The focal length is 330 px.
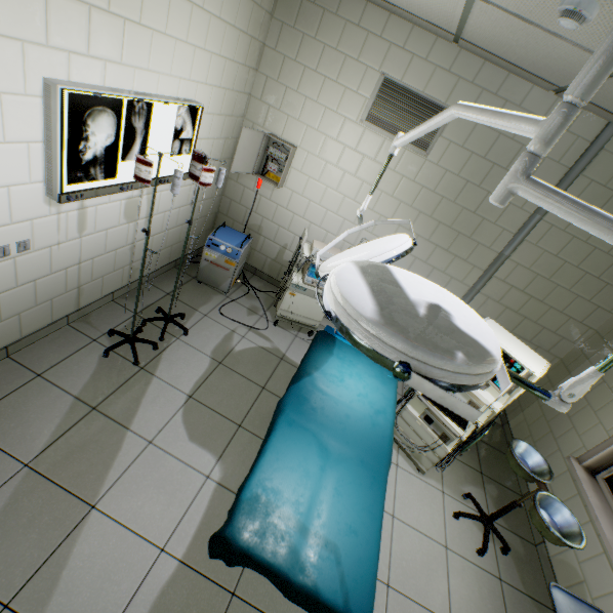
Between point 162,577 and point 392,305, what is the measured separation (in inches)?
84.0

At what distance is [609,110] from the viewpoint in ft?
8.77

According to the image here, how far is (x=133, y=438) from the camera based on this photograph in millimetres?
2439

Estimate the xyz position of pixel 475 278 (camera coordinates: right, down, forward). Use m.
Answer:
(2.03, -0.34, 3.94)

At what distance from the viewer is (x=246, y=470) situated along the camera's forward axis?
259 centimetres

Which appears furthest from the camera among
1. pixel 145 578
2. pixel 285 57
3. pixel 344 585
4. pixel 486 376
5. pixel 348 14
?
pixel 285 57

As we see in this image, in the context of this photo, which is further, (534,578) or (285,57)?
(285,57)

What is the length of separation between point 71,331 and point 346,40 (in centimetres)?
385

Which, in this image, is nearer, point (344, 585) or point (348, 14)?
point (344, 585)

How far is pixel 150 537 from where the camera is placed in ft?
6.69

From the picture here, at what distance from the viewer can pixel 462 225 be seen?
12.2 ft

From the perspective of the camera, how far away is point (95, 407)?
250 centimetres

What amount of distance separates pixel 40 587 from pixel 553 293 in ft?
16.2

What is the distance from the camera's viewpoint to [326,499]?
173cm

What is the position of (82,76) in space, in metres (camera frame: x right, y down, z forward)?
(-1.35, -1.39, 1.96)

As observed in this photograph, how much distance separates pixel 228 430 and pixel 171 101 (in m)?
2.70

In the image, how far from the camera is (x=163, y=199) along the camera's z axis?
3.30 meters

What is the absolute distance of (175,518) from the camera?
217 centimetres

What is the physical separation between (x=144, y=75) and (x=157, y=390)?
2423 millimetres

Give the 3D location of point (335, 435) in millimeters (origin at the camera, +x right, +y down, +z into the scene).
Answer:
(184, 805, 2067)

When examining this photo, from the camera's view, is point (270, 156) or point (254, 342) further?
point (270, 156)

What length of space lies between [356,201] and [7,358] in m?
3.63

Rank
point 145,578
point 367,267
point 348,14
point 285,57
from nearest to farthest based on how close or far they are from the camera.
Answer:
point 367,267 → point 145,578 → point 348,14 → point 285,57
